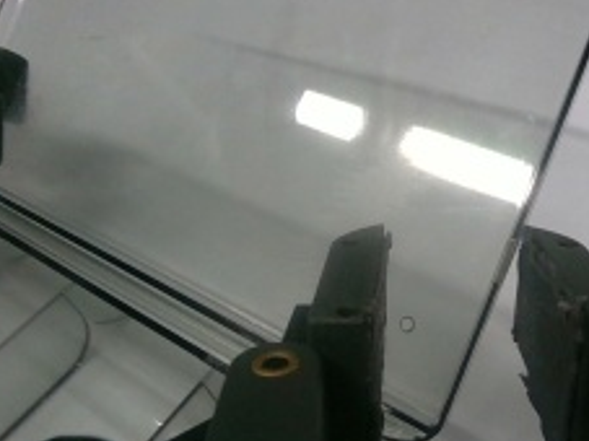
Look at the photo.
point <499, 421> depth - 138 millimetres.
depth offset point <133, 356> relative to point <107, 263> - 29 millimetres.
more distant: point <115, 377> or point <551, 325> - Point <115, 377>.
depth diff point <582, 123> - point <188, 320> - 79 millimetres.
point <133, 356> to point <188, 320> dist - 60 millimetres.
